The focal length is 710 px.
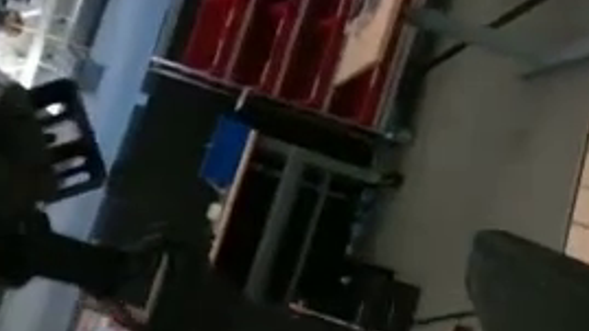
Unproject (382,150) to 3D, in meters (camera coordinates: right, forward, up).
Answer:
(0.517, 4.642, 0.100)

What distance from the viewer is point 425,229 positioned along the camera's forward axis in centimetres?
380.4

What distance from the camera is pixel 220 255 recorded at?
4175 mm

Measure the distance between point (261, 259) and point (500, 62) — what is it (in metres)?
1.655

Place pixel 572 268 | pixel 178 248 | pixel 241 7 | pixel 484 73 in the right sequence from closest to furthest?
pixel 572 268, pixel 178 248, pixel 484 73, pixel 241 7

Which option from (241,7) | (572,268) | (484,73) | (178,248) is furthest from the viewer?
(241,7)

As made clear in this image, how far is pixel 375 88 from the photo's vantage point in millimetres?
4506

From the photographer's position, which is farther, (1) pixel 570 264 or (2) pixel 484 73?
(2) pixel 484 73

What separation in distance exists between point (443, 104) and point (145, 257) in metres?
3.722

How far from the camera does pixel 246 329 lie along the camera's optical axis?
0.638 meters

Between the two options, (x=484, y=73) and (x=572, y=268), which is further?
(x=484, y=73)

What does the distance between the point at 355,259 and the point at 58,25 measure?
242.2cm

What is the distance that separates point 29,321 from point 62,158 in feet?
16.336

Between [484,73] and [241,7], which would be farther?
[241,7]

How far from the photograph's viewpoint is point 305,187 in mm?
4374

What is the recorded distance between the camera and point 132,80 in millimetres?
4747

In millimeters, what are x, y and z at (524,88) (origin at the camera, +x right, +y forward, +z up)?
(940, 3225, 328)

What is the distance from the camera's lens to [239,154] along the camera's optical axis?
431.9 centimetres

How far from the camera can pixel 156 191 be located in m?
4.525

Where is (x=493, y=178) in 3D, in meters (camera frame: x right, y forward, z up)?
(0.809, 3.208, -0.051)

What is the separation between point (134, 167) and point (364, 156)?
1.464 m

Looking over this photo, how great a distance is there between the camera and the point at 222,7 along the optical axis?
452.7 centimetres

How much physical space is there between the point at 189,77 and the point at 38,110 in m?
4.318
